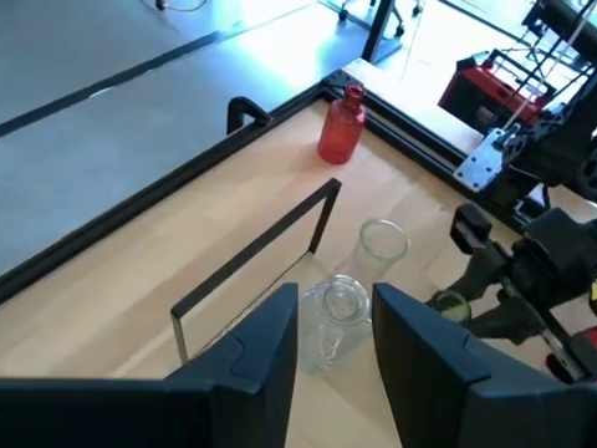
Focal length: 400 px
(1) What's the additional depth of the surface at (180, 20) compared with the surface at (307, 113) (meters)? A rough figure will do. Digits only.
Solution: 1.65
(2) If I'm looking through this camera, how far away is the surface at (190, 167) (meters)? A rough figure will do. Digits only.
Solution: 0.59
(3) Please report the distance between the lens and the surface at (144, 50). Measure in meters. A rough figure will do. Digits only.
Solution: 2.14
